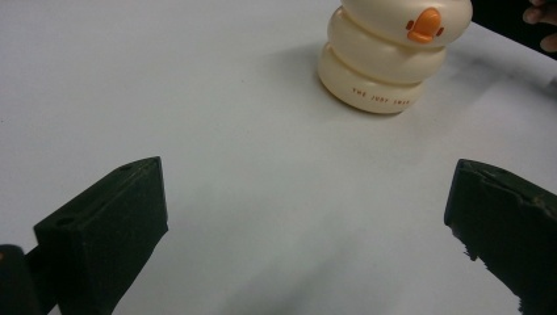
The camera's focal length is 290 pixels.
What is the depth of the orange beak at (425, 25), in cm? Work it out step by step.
Real size ≈ 1.7 cm
Edges: (416, 19), (436, 32)
Size in pixels = √((436 − 416)² + (32 − 19)²) = 24 px
Depth = focal length × real size / size in pixels = 290 × 1.7 / 24 = 20.5 cm
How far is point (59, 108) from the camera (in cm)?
19.5
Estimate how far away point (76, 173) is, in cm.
16.5
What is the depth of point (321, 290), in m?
0.149
